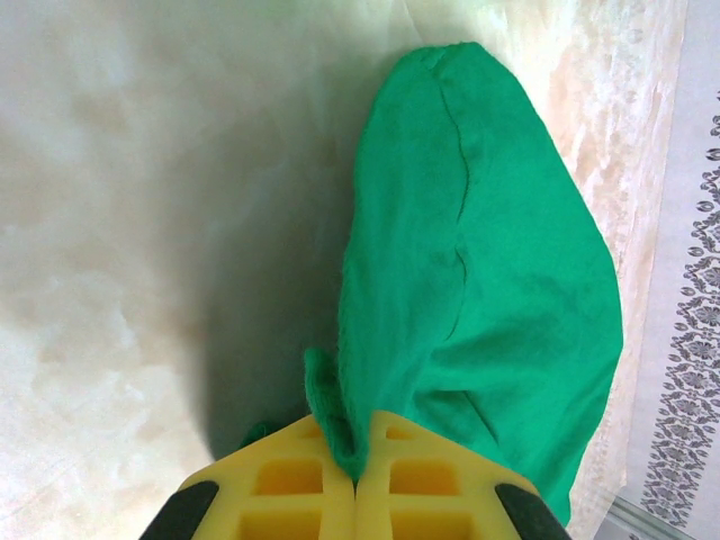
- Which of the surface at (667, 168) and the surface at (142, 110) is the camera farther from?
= surface at (667, 168)
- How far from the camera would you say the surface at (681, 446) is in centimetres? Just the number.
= 68.4
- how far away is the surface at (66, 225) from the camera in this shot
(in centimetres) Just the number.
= 11.8
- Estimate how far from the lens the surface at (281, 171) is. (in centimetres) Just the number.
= 15.9
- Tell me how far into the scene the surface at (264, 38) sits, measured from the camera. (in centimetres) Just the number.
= 14.2
